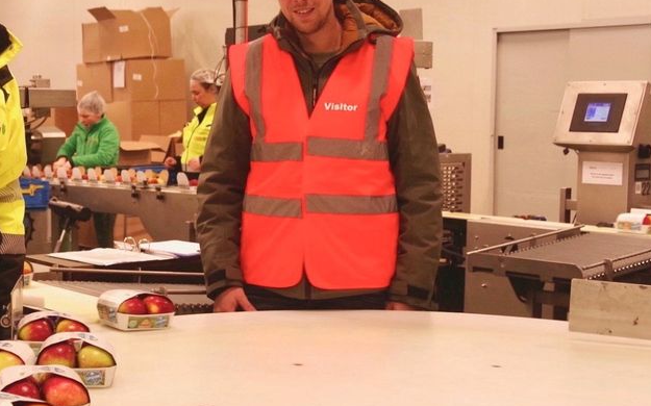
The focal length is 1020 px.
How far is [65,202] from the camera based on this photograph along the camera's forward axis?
587 centimetres

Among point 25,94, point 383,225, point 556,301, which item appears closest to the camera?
point 383,225

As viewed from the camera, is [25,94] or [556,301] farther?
[25,94]

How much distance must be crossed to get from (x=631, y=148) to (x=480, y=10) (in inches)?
138

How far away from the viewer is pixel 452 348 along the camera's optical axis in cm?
186

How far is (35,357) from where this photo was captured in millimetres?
1522

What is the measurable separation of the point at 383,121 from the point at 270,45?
0.33 metres

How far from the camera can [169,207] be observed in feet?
17.5

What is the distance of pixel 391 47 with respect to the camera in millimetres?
2300

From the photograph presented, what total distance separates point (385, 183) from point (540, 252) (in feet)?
4.04

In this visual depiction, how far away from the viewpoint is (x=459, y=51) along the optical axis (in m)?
7.47

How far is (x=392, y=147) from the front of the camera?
7.49ft

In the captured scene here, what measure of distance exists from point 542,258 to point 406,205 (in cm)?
107

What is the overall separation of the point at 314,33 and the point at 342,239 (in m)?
0.48

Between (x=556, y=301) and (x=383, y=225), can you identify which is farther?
(x=556, y=301)

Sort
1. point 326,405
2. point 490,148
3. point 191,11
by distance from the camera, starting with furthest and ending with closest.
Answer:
point 191,11
point 490,148
point 326,405

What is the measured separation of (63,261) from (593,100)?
2.28 metres

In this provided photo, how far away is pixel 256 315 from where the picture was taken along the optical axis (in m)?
2.09

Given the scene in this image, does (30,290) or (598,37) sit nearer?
(30,290)

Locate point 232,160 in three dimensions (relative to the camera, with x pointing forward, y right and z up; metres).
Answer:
(2.33, -0.21, 0.10)

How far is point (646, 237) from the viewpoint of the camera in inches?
138

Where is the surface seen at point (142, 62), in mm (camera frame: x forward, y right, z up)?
(9189, -1669, 1277)

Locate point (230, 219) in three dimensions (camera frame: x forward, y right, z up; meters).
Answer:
(2.31, -0.22, -0.04)
